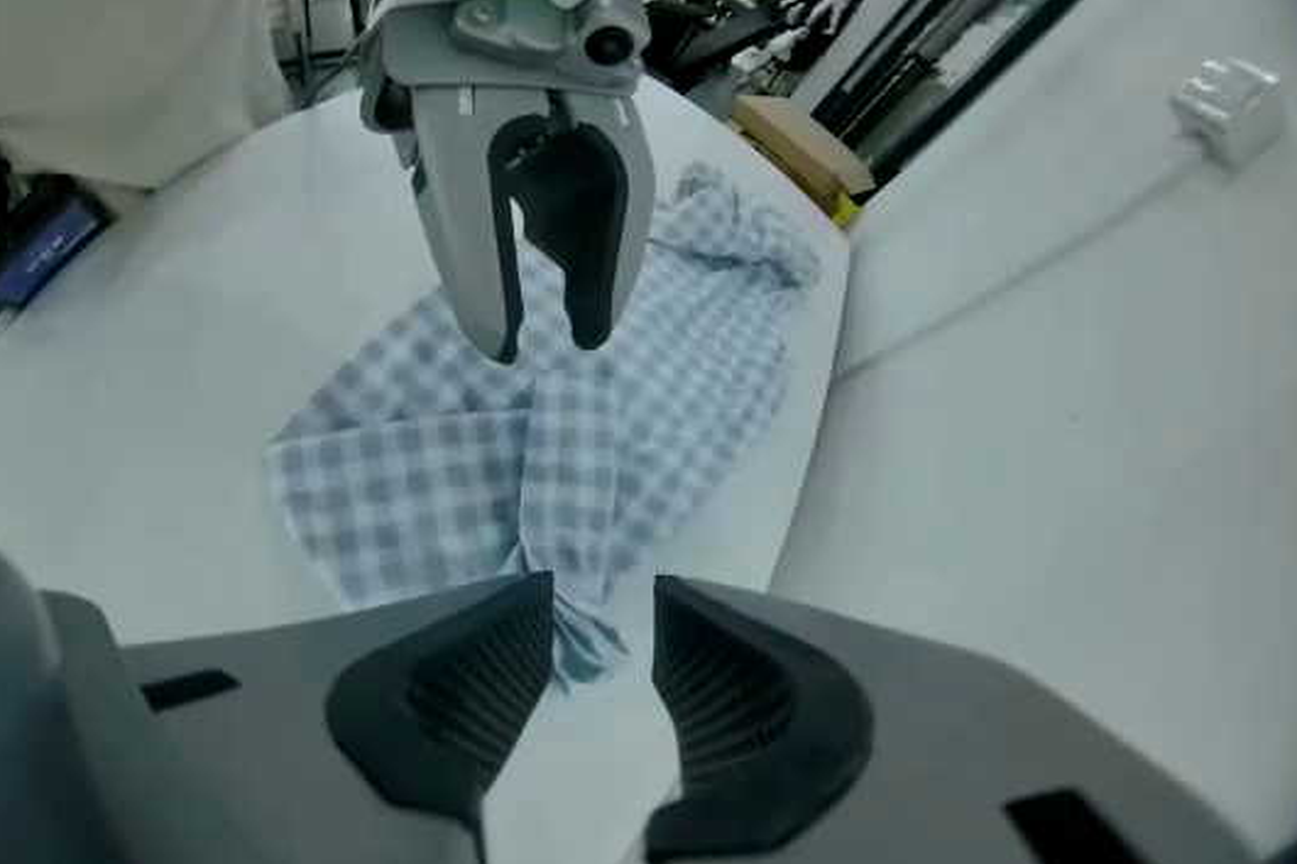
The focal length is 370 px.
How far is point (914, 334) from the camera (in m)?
0.350
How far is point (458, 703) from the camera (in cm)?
6.5
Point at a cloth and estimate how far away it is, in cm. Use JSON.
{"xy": [436, 468], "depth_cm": 19.0}
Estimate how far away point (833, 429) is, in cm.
39.5
